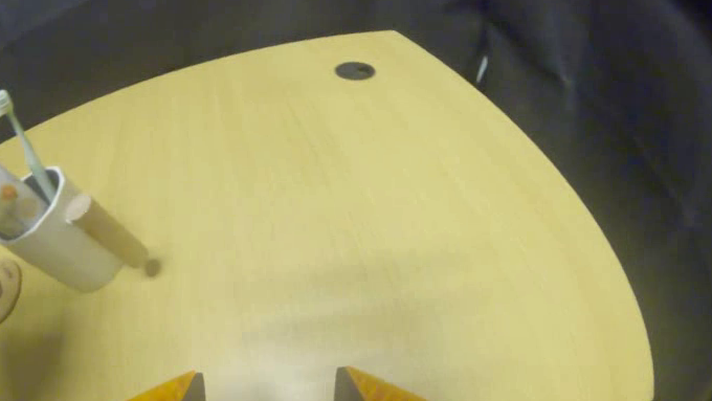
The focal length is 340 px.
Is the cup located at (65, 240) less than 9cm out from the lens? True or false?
false

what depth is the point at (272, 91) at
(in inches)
It's roughly 15.8in from the lens.

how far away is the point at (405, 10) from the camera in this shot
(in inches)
22.2in, roughly.

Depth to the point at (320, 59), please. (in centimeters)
It's about 45.9cm away.

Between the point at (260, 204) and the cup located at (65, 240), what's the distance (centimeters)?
It's about 15.8cm.

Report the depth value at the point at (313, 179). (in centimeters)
Its depth is about 29.9cm.

